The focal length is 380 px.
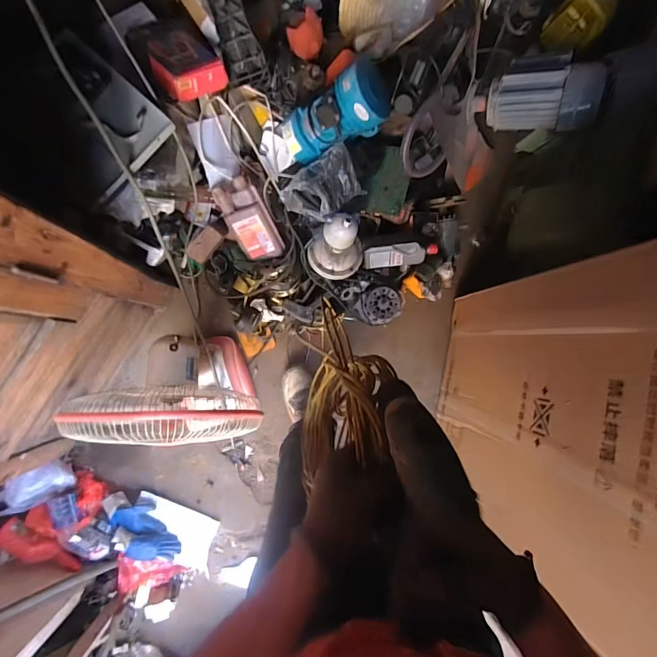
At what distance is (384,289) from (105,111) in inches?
34.32

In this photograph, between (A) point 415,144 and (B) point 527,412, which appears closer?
(B) point 527,412

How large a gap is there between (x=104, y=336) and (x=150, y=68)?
2.268ft

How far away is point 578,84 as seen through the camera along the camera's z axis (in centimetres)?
100.2

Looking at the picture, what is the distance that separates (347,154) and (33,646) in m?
1.480

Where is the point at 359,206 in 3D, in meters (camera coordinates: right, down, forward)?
(0.090, -0.359, 1.104)

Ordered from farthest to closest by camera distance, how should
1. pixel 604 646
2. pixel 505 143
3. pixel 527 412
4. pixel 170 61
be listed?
pixel 505 143 → pixel 170 61 → pixel 527 412 → pixel 604 646

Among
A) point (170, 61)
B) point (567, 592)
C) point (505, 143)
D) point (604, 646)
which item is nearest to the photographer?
point (604, 646)

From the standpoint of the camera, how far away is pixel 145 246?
3.336 feet

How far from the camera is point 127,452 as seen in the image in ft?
4.213

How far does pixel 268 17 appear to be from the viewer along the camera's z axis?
1.142 metres

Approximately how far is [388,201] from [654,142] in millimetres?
685

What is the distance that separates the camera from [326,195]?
103.7 centimetres

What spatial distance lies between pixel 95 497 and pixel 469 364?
126.1 cm

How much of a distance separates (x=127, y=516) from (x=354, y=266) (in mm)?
1085

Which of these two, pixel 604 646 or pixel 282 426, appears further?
pixel 282 426

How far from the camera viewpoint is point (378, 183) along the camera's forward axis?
115.5 cm

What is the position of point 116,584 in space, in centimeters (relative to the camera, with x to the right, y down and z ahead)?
(-69.2, 83.2, 122.4)

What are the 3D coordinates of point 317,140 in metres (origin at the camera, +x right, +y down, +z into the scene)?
(-0.029, -0.509, 1.018)

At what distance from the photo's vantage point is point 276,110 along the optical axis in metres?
1.119

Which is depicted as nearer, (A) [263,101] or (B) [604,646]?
(B) [604,646]

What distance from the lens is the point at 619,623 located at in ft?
1.773

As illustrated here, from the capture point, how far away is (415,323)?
131.8 cm
